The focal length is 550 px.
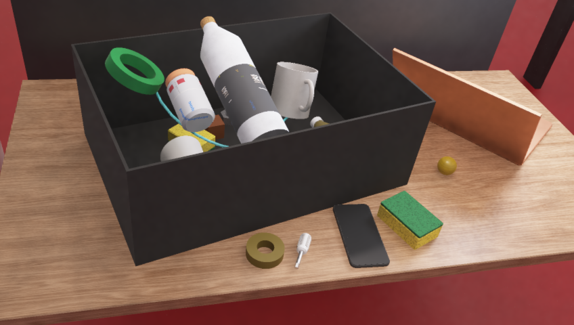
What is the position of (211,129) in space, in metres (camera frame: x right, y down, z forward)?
(-0.168, -0.073, 1.215)

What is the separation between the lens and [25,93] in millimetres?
1292

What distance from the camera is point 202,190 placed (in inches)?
35.75

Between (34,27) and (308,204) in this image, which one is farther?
(34,27)

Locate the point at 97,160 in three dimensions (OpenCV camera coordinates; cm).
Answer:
(-38.6, -0.3, 110.9)

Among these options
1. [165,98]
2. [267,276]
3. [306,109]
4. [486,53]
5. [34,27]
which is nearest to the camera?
[267,276]

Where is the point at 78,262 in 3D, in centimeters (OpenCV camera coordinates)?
(-35.9, 17.2, 94.1)

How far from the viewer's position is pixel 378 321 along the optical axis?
177.8cm

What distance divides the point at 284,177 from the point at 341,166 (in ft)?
0.413

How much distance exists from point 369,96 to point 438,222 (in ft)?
1.120

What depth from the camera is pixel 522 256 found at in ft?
3.528

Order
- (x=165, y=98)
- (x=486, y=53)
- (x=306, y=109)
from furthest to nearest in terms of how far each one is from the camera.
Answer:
(x=486, y=53) > (x=165, y=98) > (x=306, y=109)

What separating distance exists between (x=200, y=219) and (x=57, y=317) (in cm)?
27.4

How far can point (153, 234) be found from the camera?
920 millimetres

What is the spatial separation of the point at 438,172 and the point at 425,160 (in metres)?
0.047

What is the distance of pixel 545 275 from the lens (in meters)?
2.020

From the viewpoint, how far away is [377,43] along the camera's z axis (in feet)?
5.324

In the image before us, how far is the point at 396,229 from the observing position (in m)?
1.076

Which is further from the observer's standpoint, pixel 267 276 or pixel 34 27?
pixel 34 27

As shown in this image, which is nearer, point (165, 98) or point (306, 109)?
point (306, 109)

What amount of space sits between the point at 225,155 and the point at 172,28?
2.262ft

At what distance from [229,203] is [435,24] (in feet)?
3.232

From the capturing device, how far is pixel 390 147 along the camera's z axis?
1.085 meters
